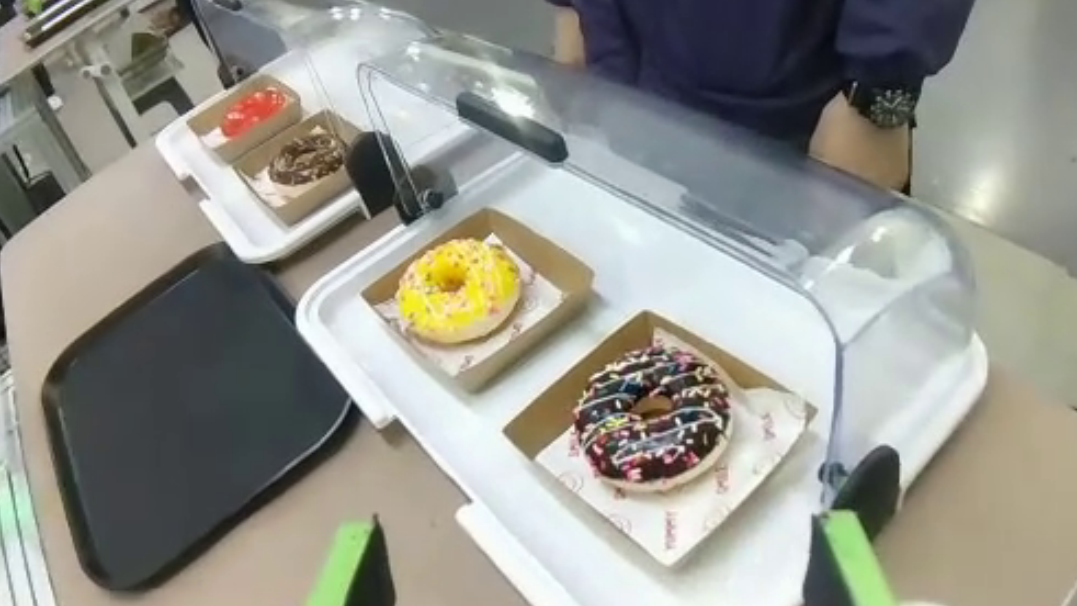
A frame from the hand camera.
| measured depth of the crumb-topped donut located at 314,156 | 30.7 in. |
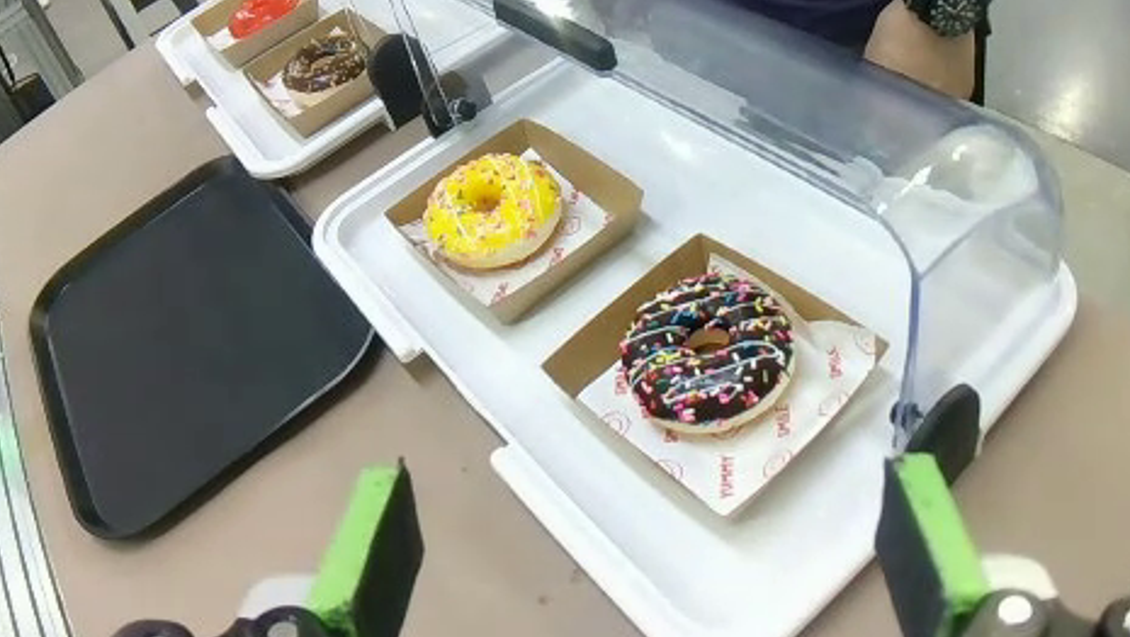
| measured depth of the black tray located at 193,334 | 24.5 in. |
